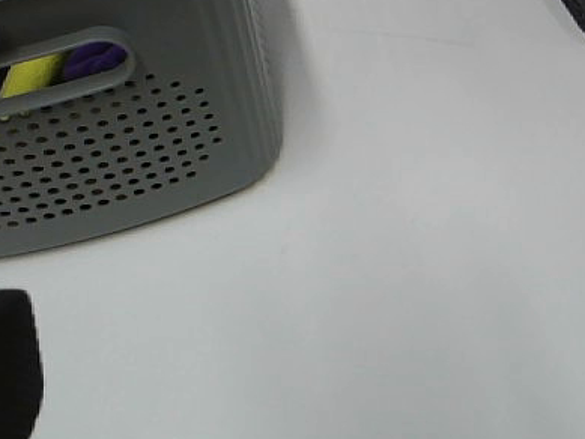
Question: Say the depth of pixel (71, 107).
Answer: Roughly 35.1 cm.

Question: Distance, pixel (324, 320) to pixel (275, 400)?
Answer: roughly 4.7 cm

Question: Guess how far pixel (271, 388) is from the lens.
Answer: Its depth is about 38.0 cm.

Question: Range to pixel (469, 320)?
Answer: 38.1 cm.

